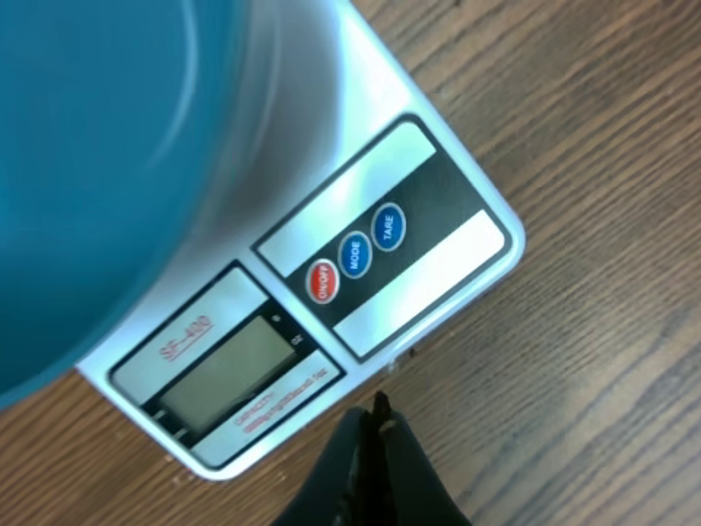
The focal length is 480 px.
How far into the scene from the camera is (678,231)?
159 millimetres

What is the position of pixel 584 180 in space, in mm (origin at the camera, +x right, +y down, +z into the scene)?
(82, -29, 160)

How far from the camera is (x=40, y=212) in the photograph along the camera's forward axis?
0.471 ft

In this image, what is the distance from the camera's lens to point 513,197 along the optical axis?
16.4 cm

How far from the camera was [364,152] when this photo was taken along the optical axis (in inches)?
5.82

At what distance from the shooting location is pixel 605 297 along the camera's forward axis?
166 mm

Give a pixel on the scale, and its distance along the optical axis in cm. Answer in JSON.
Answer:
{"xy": [393, 256], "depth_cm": 15.6}

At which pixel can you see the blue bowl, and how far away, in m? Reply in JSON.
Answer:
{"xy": [43, 174], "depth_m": 0.143}

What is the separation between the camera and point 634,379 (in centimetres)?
17.0

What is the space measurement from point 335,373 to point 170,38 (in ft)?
0.377

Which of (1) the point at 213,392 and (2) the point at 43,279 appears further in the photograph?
(1) the point at 213,392

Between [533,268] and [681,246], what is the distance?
0.170 ft

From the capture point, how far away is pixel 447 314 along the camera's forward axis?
161mm

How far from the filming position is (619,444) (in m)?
0.176

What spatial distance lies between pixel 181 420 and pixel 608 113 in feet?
0.609

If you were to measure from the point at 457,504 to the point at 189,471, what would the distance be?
0.112 meters

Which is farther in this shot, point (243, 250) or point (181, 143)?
point (243, 250)

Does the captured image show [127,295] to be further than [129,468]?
No

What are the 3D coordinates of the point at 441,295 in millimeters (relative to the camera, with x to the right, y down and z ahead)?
(31, 11, 159)
